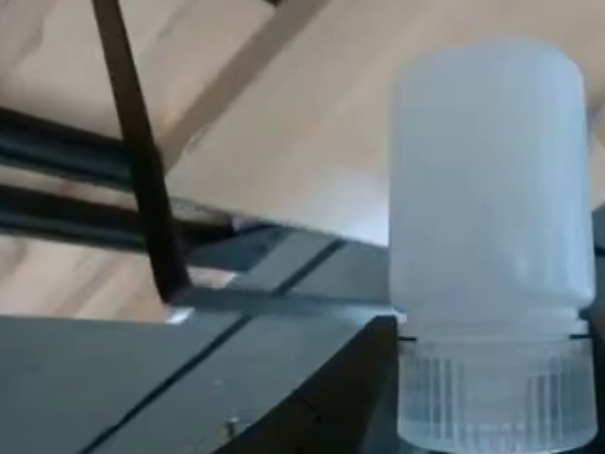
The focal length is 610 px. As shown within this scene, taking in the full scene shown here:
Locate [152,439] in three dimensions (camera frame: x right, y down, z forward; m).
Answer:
(-0.632, 0.923, 2.786)

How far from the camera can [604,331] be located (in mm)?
86

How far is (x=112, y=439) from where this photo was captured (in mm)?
2682

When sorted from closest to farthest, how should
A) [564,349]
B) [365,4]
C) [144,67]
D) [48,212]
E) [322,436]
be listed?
[322,436] < [564,349] < [365,4] < [144,67] < [48,212]

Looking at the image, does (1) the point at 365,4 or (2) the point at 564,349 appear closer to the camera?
(2) the point at 564,349

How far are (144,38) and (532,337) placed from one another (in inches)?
10.96

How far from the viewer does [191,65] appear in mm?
339

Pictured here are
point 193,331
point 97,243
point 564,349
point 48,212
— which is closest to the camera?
point 564,349

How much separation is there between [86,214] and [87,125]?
2.75 inches

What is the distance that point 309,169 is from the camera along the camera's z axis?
186mm

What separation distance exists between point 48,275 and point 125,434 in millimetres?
2437

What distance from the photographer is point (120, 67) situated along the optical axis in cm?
19.1

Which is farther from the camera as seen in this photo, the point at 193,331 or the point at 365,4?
the point at 193,331

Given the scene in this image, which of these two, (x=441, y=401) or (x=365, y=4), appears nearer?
(x=441, y=401)

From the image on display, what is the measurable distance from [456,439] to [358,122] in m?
0.107

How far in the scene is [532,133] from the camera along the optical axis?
0.298ft

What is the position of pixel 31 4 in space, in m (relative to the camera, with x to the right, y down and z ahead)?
(-0.114, -0.096, 0.290)

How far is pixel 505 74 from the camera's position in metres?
0.093

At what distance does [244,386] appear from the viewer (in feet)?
8.610

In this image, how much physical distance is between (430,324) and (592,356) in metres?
0.025

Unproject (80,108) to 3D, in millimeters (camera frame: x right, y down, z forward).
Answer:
(-113, -62, 347)

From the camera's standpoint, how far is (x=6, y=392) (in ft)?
7.047

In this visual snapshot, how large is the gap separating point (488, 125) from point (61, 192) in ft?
1.136
